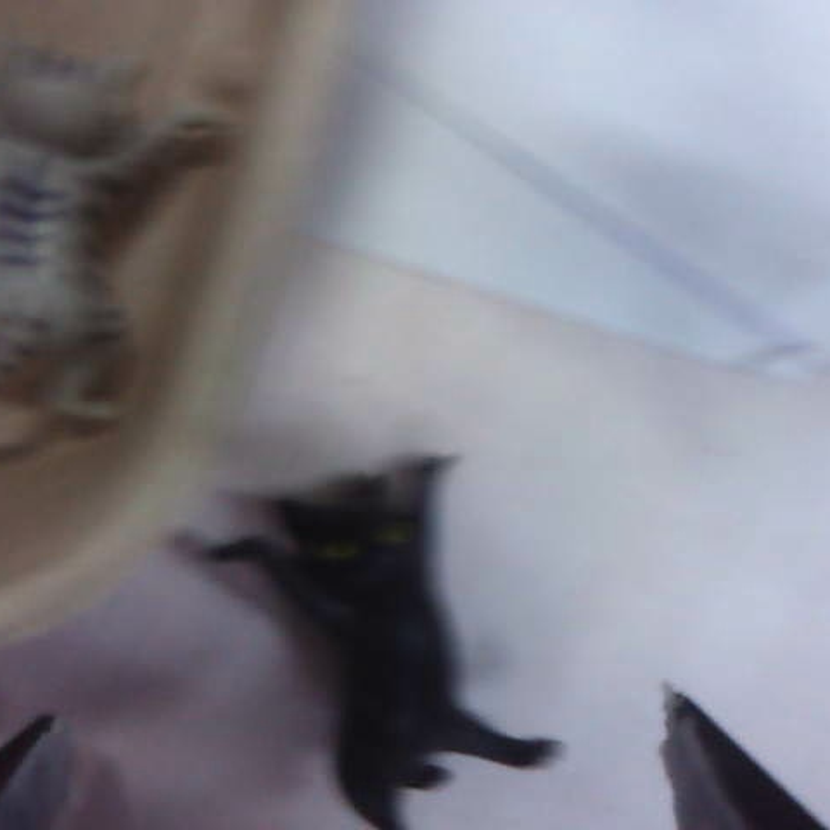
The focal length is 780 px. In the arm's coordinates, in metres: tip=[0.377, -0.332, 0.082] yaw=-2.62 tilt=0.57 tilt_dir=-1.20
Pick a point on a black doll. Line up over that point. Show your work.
Black doll: at (372, 607)
Going straight down, the gripper lands at: (361, 660)
Gap right in the picture ≈ 0.001 m
Gap up in the picture ≈ 0.008 m
Picture right, in the arm's axes = (cos(yaw), sin(yaw)) = (cos(-2.62), sin(-2.62)) = (-0.867, -0.498)
Picture up, in the arm's axes = (-sin(yaw), cos(yaw)) = (0.498, -0.867)
Move = gap right * picture right + gap up * picture up = 0.001 * (-0.867, -0.498) + 0.008 * (0.498, -0.867) = (0.003, -0.007) m
Goal = tip + move = (0.377, -0.332) + (0.003, -0.007) = (0.380, -0.339) m
Distance to move = sqrt(0.003^2 + (-0.007)^2) = 0.008 m
Lined up to begin with (within 0.02 m)? 0.008 < 0.02, so yes
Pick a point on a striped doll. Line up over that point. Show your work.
Striped doll: at (33, 258)
Going straight down, the gripper lands at: (361, 660)
Gap right in the picture ≈ -0.049 m
Gap up in the picture ≈ 0.061 m
Picture right, in the arm's axes = (cos(yaw), sin(yaw)) = (cos(-2.62), sin(-2.62)) = (-0.867, -0.498)
Picture up, in the arm's axes = (-sin(yaw), cos(yaw)) = (0.498, -0.867)
Move = gap right * picture right + gap up * picture up = -0.049 * (-0.867, -0.498) + 0.061 * (0.498, -0.867) = (0.073, -0.028) m
Goal = tip + move = (0.377, -0.332) + (0.073, -0.028) = (0.450, -0.360) m
Distance to move = sqrt(0.073^2 + (-0.028)^2) = 0.078 m
Lined up to begin with (within 0.02 m)? 0.078 >= 0.02, so no
